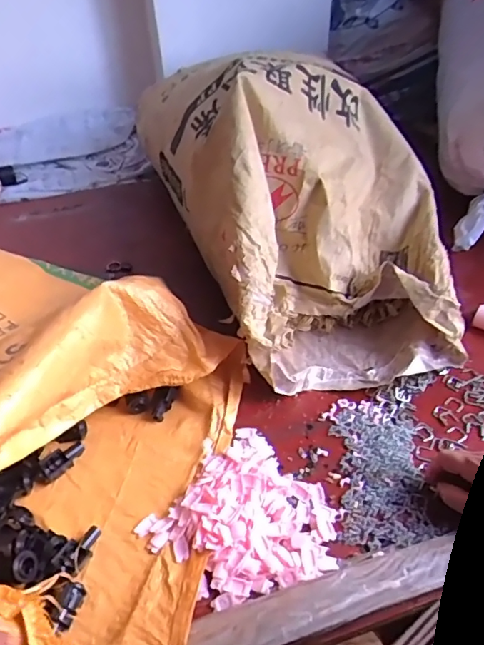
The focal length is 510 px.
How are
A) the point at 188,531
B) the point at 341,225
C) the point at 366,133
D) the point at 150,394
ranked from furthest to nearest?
the point at 366,133, the point at 341,225, the point at 150,394, the point at 188,531

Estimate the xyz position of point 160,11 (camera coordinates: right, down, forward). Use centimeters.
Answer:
(-34.0, -129.3, 210.3)

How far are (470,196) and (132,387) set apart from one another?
65.3 cm

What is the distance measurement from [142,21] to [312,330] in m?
0.785

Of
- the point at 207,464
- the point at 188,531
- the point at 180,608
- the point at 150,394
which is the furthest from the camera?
the point at 150,394

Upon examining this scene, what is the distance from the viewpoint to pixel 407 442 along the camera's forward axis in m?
0.575

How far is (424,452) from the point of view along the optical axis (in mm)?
571

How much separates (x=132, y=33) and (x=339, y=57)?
1.497 feet

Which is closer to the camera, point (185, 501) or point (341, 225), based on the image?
point (185, 501)

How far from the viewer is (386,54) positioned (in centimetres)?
112.8

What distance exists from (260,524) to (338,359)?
260 millimetres

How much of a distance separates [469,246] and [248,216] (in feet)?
1.462

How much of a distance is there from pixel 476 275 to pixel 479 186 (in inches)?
5.96

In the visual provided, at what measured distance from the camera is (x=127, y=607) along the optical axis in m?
0.458

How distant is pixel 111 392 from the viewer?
589mm

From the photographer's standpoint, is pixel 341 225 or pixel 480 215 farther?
pixel 480 215

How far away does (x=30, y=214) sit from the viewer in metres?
0.997

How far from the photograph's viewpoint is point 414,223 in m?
0.728

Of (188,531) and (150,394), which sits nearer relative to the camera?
(188,531)

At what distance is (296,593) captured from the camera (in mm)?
451

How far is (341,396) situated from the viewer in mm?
631

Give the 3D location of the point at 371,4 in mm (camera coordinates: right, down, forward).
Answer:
(280, -686, 1091)

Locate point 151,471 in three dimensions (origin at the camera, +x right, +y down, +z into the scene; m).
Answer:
(-0.101, 0.166, 0.563)
